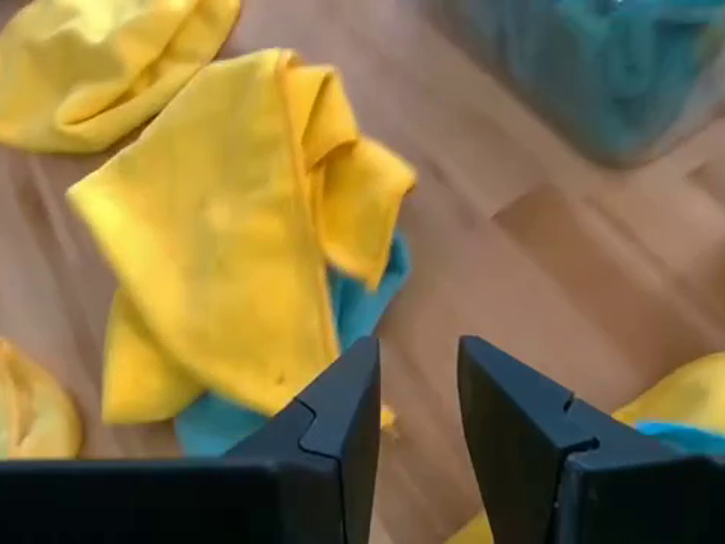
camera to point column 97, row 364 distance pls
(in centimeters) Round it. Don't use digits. Twenty-eight centimetres
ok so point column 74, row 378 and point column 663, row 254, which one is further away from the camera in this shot Point column 74, row 378
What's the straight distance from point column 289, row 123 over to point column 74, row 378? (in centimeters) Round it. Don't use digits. Nineteen centimetres
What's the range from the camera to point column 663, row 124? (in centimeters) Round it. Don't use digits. Twenty-four centimetres
